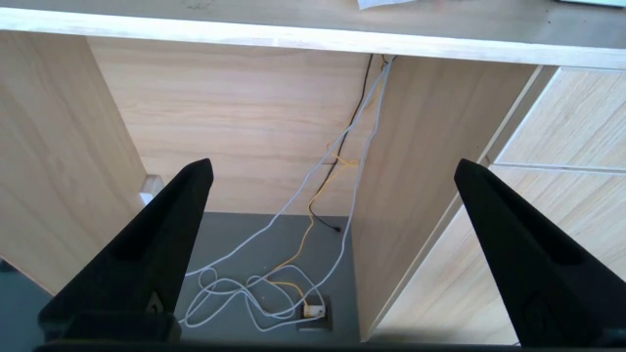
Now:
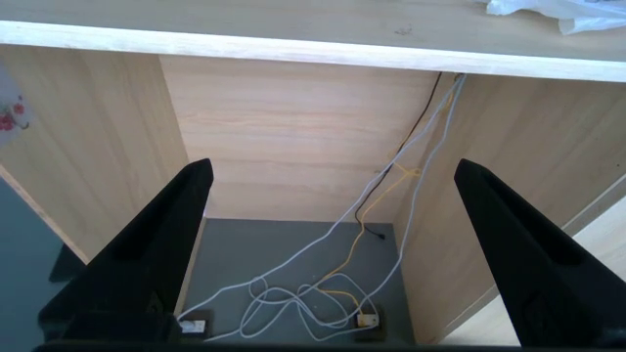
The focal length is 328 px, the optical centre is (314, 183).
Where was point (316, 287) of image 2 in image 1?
[265, 279]
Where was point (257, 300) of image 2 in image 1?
[205, 291]
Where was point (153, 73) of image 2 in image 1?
[80, 60]
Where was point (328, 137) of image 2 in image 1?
[269, 128]
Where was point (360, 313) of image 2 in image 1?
[305, 304]
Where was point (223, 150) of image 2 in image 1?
[168, 141]
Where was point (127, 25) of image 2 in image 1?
out of view
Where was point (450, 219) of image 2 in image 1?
[382, 208]
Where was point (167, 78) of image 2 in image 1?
[101, 69]
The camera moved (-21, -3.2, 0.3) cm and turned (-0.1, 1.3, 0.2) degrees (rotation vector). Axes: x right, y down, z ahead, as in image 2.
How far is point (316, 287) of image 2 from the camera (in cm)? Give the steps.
Match in image 1: (265, 279)
Lens distortion: small
Corrected for the turn = (265, 279) rotated by (0.1, -1.3, -0.2) degrees = (258, 279)
Parallax in x = 258 - 316 = -58 px
Pixels from centre = 258 - 314 = -56 px
Depth = (focal length × move right - pixels from centre × move ahead) / parallax = (328 × (-21) - (-56) × 0.3) / (-58) = (-6888 - (-16.8)) / (-58) = -6871.2 / (-58) = 118.5 cm
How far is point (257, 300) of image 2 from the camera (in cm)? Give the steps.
Match in image 1: (205, 291)
Lens distortion: small
Corrected for the turn = (205, 291) rotated by (0.1, -1.3, -0.2) degrees = (197, 292)
Parallax in x = 197 - 257 = -60 px
Pixels from centre = 197 - 314 = -117 px
Depth = (focal length × move right - pixels from centre × move ahead) / parallax = (328 × (-21) - (-117) × 0.3) / (-60) = (-6888 - (-35.1)) / (-60) = -6852.9 / (-60) = 114.2 cm
